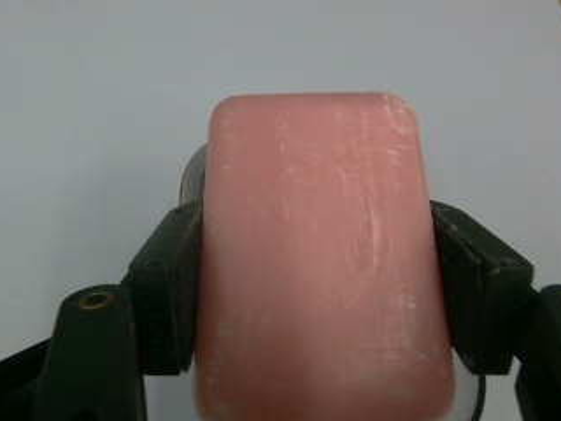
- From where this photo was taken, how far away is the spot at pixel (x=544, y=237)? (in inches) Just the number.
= 7
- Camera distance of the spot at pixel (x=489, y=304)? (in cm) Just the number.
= 7
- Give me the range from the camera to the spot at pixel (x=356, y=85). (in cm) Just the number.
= 23
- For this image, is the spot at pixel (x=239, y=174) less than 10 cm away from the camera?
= Yep
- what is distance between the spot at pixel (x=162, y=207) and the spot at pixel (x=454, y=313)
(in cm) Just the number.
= 15
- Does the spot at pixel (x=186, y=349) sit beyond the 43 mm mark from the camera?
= Yep
